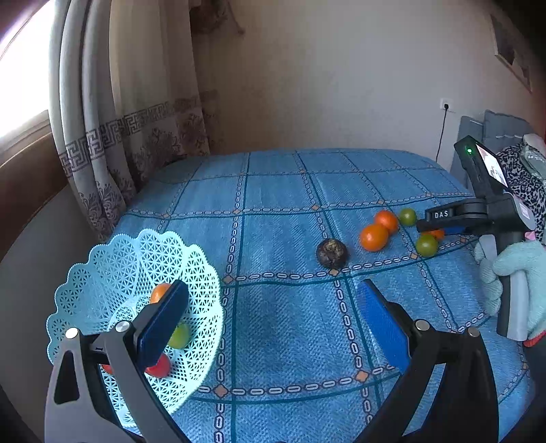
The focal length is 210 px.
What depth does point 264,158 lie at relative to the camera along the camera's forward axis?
1.661ft

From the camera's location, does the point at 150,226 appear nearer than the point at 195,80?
Yes

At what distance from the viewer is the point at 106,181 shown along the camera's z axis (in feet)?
0.86

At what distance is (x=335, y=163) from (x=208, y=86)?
34.95 inches

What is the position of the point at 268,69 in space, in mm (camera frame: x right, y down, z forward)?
(-15, -811, 884)

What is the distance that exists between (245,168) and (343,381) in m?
0.43

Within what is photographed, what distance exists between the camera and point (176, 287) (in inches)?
3.79

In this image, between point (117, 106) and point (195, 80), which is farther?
point (195, 80)

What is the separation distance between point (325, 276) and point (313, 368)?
0.11 meters

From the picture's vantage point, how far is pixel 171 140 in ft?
1.82

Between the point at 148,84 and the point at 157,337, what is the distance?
23.73 inches

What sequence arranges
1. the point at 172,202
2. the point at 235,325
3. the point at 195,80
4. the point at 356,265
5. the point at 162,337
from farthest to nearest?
the point at 195,80
the point at 172,202
the point at 356,265
the point at 235,325
the point at 162,337

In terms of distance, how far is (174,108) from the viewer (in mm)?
541

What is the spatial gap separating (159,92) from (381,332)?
2.184 feet

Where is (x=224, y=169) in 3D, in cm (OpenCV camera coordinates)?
(-10.5, -12.1, 45.2)

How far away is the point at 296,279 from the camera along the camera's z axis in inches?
9.18

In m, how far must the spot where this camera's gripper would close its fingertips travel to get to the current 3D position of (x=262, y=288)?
0.10

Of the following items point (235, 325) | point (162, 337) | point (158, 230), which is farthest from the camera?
point (158, 230)

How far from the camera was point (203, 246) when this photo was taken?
0.28 metres

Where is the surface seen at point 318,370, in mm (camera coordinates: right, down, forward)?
(43, 131, 151)

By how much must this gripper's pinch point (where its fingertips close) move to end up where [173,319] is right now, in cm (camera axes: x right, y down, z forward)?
(-4.7, 1.2, -4.4)

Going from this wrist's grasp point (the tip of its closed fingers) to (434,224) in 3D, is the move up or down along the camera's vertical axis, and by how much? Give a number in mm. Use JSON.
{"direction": "up", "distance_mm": 34}

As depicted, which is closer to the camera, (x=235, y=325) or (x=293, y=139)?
(x=235, y=325)

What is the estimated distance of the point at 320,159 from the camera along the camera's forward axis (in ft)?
1.61

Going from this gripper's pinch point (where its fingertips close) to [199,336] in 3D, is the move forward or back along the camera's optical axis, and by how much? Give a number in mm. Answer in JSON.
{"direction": "forward", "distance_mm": 33}

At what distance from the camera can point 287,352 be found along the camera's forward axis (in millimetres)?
167

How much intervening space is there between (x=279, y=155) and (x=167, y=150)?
34.0cm
